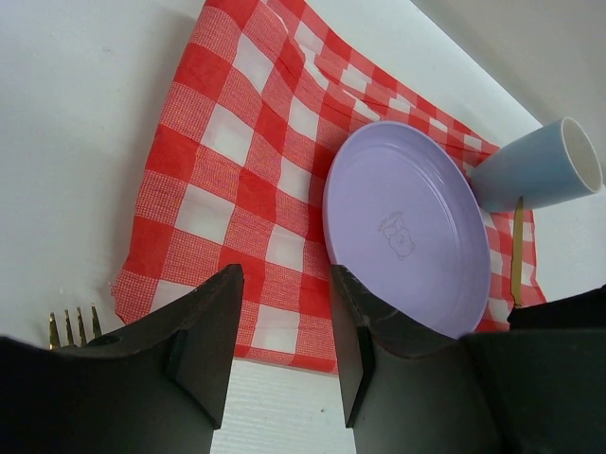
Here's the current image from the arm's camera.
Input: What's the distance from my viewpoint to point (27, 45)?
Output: Roughly 20.7cm
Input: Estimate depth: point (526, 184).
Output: Roughly 37.3cm
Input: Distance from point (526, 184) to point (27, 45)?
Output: Roughly 42.0cm
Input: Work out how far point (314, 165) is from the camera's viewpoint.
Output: Roughly 29.1cm
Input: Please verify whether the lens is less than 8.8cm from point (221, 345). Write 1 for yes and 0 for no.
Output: 0
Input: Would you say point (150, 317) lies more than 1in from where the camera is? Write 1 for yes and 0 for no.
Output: 1
